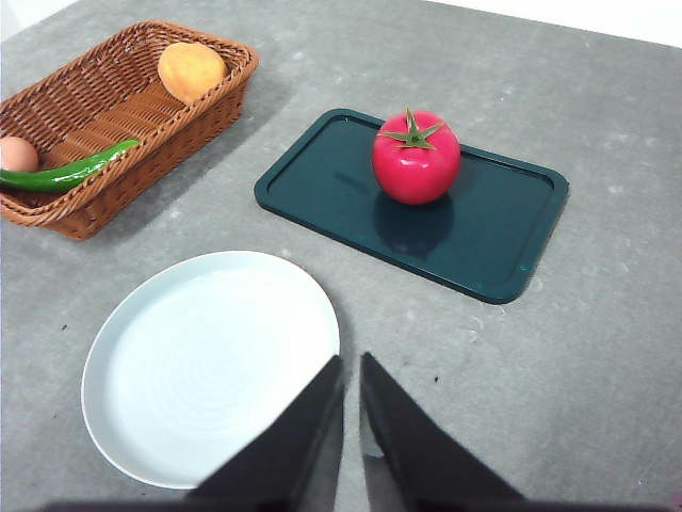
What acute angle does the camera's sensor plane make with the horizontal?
approximately 38°
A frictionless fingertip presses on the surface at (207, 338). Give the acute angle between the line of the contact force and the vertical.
approximately 1°
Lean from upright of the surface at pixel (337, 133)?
approximately 90°
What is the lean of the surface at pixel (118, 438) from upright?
approximately 46°
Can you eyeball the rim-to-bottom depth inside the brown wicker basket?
approximately 6 cm
